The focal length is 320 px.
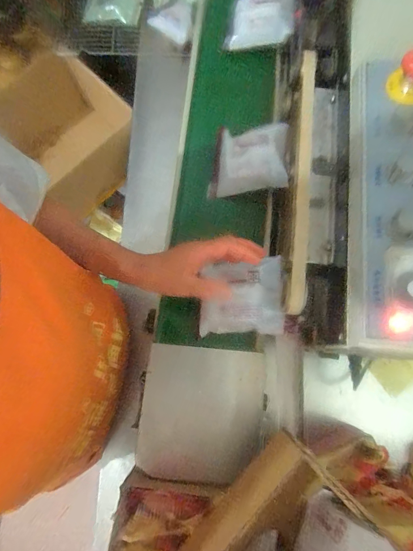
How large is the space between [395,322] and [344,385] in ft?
1.121

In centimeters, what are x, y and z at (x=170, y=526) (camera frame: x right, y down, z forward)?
(-3.8, 26.5, 34.6)

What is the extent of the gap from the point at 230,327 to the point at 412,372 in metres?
0.366

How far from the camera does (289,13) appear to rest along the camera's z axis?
0.505 metres

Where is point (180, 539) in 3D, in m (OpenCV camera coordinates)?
(-0.027, 0.275, 0.341)

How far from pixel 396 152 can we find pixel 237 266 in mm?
209

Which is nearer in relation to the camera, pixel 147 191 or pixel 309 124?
pixel 309 124

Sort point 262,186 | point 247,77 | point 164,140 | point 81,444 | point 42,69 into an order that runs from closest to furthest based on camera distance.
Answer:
point 81,444, point 262,186, point 247,77, point 164,140, point 42,69

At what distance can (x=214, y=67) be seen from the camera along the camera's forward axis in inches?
22.48

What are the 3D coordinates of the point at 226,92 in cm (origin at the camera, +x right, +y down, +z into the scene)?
(3.7, -33.0, 57.5)

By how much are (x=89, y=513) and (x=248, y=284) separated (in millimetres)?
447

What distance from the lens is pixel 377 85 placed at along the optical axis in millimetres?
348

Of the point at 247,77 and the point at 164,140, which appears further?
the point at 164,140

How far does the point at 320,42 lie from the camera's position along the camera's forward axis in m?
0.462

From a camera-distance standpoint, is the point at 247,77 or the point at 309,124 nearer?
the point at 309,124

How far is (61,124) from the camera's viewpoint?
1033 mm

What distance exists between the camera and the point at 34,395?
0.273 metres

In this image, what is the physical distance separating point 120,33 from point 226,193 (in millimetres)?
562

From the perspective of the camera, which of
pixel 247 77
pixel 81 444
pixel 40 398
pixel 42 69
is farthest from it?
pixel 42 69

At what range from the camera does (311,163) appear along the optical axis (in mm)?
408

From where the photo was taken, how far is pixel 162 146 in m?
0.688

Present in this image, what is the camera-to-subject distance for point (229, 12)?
0.565 meters

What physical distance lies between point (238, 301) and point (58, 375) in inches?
8.33
